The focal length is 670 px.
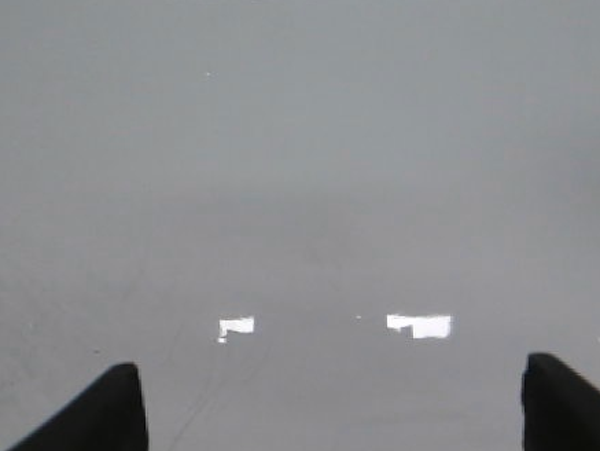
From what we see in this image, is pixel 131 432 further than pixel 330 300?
No

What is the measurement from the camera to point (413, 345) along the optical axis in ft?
1.056

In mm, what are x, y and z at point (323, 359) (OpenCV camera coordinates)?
(11, 64, 323)

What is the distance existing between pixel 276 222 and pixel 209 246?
0.035m

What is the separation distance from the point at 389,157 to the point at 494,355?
0.108 metres

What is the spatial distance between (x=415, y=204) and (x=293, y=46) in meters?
0.098

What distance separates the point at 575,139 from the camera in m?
0.324

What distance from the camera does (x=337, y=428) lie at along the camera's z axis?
321mm

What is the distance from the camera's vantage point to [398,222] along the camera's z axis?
325 millimetres

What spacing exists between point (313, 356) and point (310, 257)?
4.7 cm

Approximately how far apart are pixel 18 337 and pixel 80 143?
97 mm

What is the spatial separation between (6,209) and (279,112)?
0.139m

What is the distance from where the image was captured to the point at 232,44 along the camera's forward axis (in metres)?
0.333

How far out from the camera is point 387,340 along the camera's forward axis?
12.70 inches

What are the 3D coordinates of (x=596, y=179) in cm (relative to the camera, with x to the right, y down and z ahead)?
(14.5, -2.2, 32.2)

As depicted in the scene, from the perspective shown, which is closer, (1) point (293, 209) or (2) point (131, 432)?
(2) point (131, 432)

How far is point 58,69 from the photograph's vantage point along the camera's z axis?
33.5cm

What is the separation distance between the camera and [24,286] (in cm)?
33.1

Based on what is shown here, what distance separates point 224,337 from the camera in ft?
1.069

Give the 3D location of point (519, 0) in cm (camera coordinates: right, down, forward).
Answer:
(10.9, -11.1, 32.8)

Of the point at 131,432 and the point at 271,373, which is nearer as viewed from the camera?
the point at 131,432
